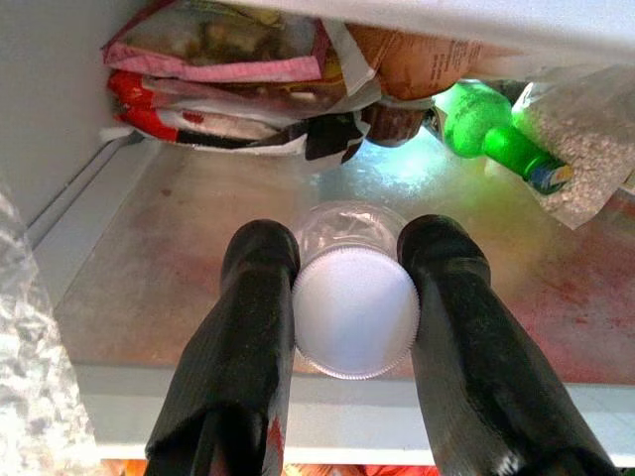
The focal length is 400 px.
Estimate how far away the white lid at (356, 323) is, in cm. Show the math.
Physical size ≈ 2.7 cm
Edge pixels: (356, 247), (356, 378)
Size in the image = 378 - 247 = 131 px
Distance = focal length * physical size / size in the image = 400 * 2.7 / 131 = 8.2 cm
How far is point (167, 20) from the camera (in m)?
0.302
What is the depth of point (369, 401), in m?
0.171
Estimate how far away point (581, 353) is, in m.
0.216
